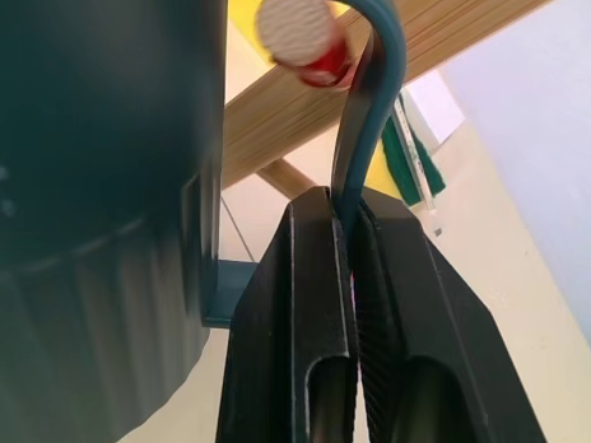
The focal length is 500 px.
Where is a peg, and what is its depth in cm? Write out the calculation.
Pixel: (296, 27)
Edges: (270, 58), (341, 23)
Apparent size = sqrt((341 - 270)**2 + (58 - 23)**2) = 79 px
True size ~ 1.1 cm
Depth = focal length * true size / apparent size = 500 * 1.1 / 79 = 7.0 cm
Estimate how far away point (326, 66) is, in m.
0.08
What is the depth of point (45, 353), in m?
0.08
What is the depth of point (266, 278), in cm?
7.1
